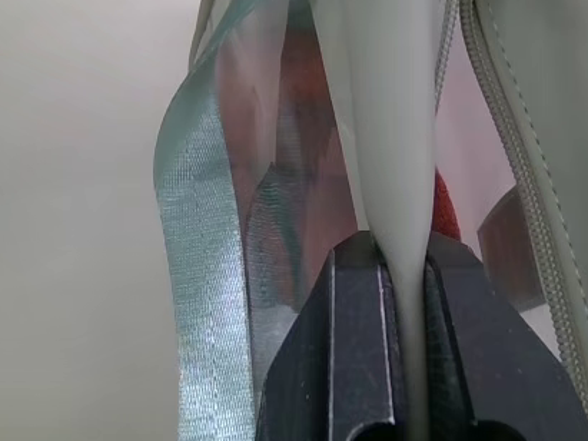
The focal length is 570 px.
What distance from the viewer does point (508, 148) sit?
0.326 feet

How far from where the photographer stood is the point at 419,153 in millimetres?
77

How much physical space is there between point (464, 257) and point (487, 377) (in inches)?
0.73

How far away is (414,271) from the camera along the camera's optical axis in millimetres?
74

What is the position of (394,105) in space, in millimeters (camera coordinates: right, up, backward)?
(14, 16, -78)

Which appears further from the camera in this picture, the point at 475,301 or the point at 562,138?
the point at 562,138

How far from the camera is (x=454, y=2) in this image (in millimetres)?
94

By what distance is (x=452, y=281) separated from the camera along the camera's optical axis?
0.070 meters

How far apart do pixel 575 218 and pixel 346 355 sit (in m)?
0.052

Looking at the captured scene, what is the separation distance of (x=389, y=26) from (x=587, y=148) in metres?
0.041

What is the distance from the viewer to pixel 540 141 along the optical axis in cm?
9.6

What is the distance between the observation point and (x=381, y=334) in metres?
0.065

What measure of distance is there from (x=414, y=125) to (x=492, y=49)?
3.7 centimetres

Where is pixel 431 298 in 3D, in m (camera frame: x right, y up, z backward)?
(0.018, -0.010, -0.071)

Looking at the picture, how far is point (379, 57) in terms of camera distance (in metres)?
0.078

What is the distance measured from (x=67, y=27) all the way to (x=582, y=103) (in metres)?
0.231

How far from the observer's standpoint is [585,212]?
90 mm

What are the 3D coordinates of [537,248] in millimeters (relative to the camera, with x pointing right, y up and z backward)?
(42, -5, -94)
